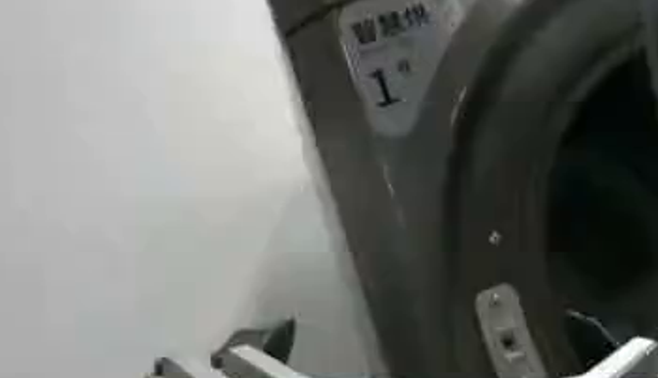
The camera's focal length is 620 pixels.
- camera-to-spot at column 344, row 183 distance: 51.8 cm
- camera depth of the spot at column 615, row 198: 52.6 cm
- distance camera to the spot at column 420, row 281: 47.8 cm
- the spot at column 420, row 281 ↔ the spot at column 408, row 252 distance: 2.4 cm
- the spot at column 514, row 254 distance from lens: 47.7 cm
